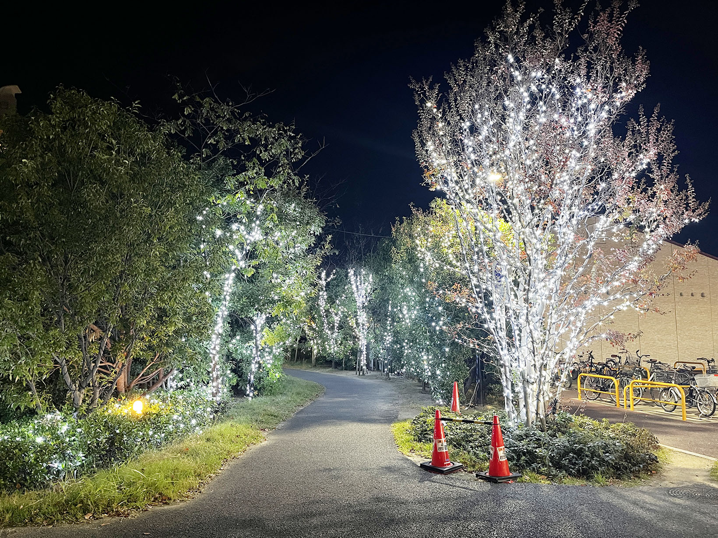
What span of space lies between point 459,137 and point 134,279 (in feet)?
21.3

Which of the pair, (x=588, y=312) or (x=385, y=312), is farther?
(x=385, y=312)

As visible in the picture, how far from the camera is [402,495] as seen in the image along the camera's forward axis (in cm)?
575

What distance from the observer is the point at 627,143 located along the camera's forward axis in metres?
8.95

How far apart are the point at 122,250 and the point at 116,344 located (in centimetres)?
184

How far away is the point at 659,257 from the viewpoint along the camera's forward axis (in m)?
20.8

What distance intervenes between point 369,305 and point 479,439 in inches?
971

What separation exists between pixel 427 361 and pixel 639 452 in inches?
331

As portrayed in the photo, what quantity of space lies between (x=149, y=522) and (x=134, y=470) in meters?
1.14

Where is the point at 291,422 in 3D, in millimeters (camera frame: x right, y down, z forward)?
(-1625, 3697, 11672)

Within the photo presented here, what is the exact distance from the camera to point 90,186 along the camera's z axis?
7.05 m

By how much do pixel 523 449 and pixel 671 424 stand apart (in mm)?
5447

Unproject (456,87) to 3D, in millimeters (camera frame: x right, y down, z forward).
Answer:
(1940, -3607, 9633)

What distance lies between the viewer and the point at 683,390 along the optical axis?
1106 centimetres

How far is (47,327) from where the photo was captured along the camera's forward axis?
7219 millimetres

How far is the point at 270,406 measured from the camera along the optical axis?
13898 millimetres

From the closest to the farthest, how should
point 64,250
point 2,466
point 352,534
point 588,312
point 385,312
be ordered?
point 352,534 < point 2,466 < point 64,250 < point 588,312 < point 385,312

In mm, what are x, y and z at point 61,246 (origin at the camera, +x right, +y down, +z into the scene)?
(-4265, -323, 6965)

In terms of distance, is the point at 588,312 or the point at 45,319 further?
the point at 588,312

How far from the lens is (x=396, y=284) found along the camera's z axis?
73.9 ft

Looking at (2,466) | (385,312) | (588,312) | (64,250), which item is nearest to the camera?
(2,466)

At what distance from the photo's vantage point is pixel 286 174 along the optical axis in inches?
521

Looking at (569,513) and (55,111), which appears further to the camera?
(55,111)
